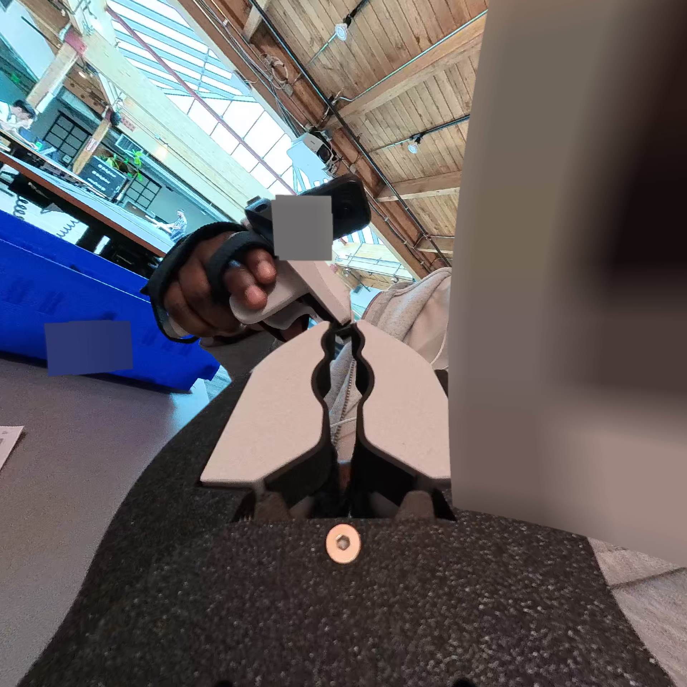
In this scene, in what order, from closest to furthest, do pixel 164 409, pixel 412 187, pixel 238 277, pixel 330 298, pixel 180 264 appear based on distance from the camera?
pixel 330 298
pixel 238 277
pixel 180 264
pixel 164 409
pixel 412 187

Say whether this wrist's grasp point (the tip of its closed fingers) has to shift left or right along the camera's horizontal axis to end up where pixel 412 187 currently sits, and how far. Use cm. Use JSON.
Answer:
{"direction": "right", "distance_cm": 95.1}

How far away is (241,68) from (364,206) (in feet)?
14.72

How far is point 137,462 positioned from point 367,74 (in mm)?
4067

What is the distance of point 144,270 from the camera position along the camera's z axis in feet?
5.89

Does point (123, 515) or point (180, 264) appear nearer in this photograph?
point (123, 515)

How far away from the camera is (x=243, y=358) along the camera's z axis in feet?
0.97

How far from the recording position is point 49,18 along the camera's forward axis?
4.26 m

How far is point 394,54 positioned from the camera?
106.42 inches

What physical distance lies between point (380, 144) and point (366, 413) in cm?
459.8

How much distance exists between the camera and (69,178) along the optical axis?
13.201ft

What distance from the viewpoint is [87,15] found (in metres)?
4.19

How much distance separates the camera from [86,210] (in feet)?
4.24

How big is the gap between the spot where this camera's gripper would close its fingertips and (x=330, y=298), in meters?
0.01

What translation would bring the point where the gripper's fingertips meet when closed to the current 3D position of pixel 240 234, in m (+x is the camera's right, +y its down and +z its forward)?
(-0.062, -0.057, 0.031)

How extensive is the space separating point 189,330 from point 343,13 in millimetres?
3857

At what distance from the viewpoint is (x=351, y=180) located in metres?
0.23

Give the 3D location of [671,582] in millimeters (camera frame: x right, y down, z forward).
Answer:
(169, 123, 149)

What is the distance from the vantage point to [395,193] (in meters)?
3.82

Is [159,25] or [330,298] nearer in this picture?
[330,298]

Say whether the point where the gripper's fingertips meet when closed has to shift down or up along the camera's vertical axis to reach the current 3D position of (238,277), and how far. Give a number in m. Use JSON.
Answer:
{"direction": "up", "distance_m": 0.028}

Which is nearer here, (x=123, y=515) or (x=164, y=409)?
(x=123, y=515)

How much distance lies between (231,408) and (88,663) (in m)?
0.05

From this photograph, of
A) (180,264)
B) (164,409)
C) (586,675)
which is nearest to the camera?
(586,675)

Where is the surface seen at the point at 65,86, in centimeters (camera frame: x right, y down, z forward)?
(-455.6, -421.0, 472.0)

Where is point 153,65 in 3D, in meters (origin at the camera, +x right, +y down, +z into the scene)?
(-3.099, -4.533, 4.696)

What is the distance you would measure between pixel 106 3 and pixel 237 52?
2.80 meters
